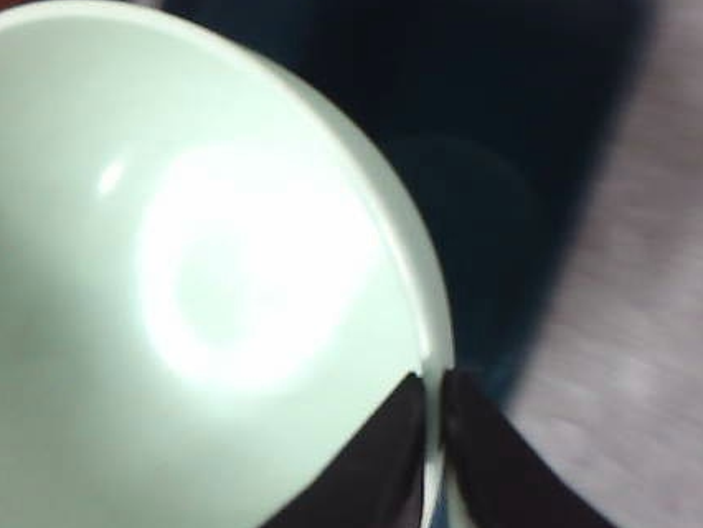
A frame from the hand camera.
What depth would a depth sensor at the camera report for pixel (x=172, y=352) in centimeters? Just the number.
18.5

What depth would a depth sensor at the camera report for pixel (x=510, y=182) in centimeters? Just the number.
22.9

What depth would a depth sensor at the camera report for pixel (x=172, y=248) in centimeters? Just the number.
17.8

What depth would a depth sensor at the camera report for pixel (x=438, y=385) in centimeters? Just the number.
11.8

What depth would a depth sensor at the camera report for pixel (x=674, y=212) in centimeters? Just the number.
21.7

What depth would a depth sensor at the camera report for pixel (x=51, y=116) in centimeters? Just the number.
15.7

